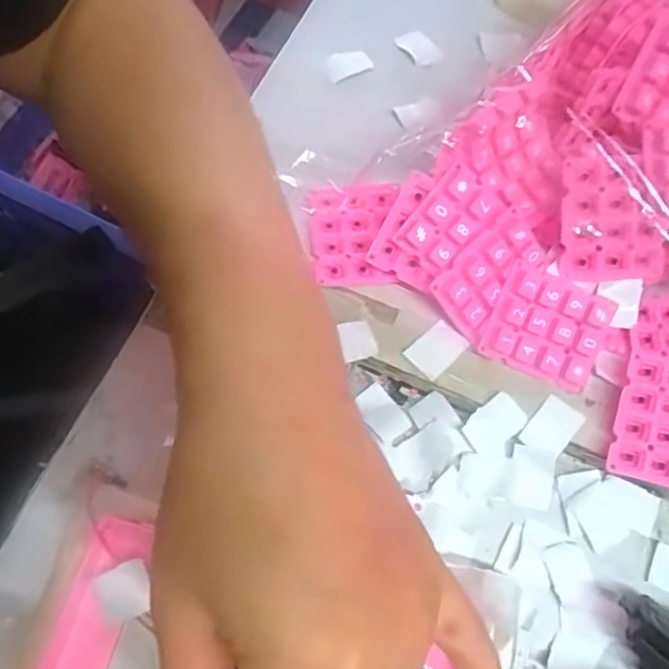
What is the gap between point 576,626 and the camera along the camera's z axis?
0.280 m

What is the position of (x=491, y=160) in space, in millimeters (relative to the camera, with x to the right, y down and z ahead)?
(78, -87, 309)

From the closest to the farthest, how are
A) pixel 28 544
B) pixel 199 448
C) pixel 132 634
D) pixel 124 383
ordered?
pixel 199 448 → pixel 132 634 → pixel 28 544 → pixel 124 383

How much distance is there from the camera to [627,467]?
0.291 metres

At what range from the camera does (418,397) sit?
321mm

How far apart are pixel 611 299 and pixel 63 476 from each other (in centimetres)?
28.6

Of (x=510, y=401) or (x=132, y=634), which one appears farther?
(x=510, y=401)

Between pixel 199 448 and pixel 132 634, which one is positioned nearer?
pixel 199 448

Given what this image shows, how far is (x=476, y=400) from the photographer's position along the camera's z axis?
0.307 meters

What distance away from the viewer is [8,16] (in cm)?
23.4

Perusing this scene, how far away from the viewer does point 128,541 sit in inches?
9.89

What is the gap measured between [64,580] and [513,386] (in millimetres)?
221

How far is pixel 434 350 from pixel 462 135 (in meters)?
0.105

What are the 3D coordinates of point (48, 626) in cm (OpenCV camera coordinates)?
(-11.4, 11.7, 24.5)

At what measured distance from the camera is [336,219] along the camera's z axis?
33.4cm

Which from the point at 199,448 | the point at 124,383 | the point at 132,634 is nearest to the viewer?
the point at 199,448

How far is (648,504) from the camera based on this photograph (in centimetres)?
30.3

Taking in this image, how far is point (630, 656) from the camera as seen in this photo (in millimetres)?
278

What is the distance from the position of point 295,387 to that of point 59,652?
15.9 centimetres

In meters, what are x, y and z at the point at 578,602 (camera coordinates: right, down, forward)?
(0.113, 0.124, 0.284)

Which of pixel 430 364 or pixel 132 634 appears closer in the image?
pixel 132 634

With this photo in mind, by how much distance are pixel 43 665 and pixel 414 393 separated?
202 mm

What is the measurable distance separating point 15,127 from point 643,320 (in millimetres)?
987
